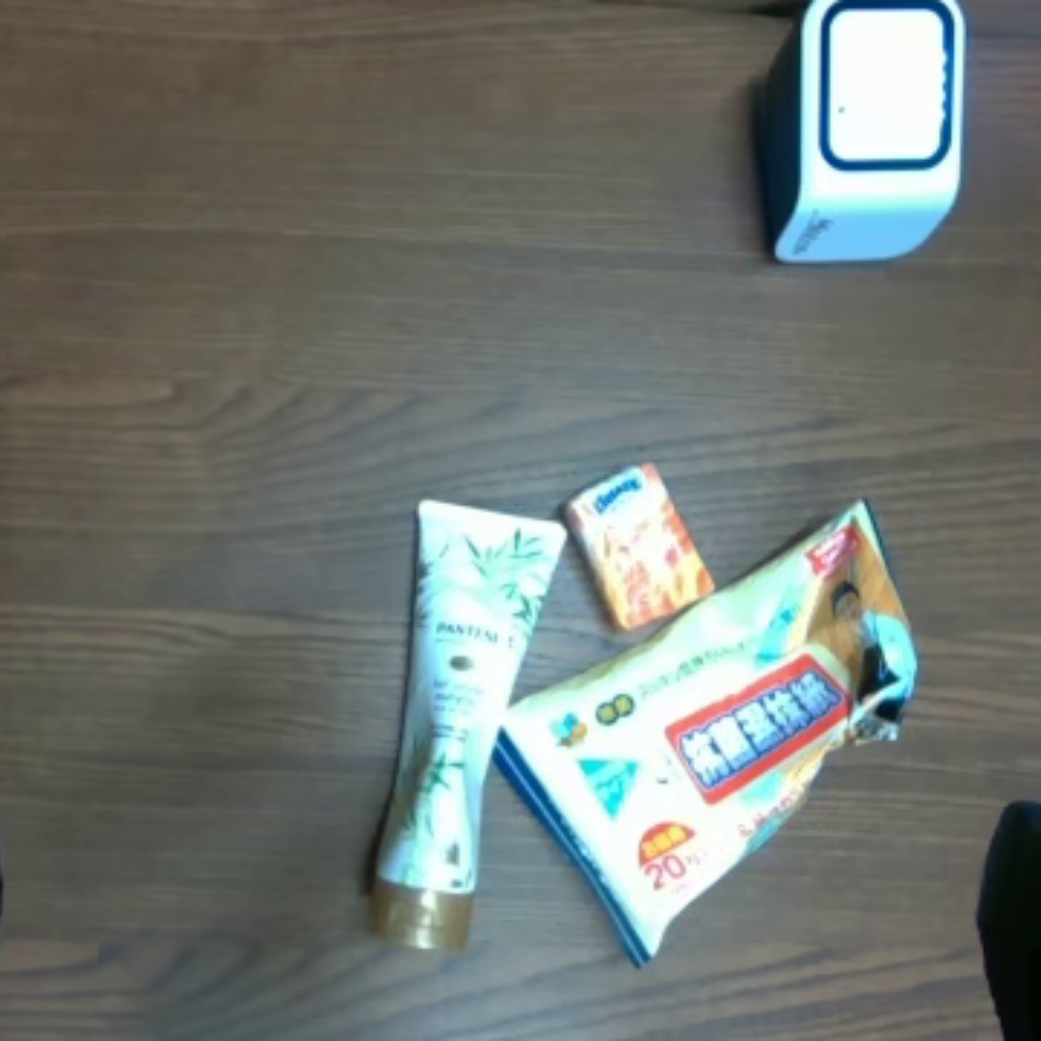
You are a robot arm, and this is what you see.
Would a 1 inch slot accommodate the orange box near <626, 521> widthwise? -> no
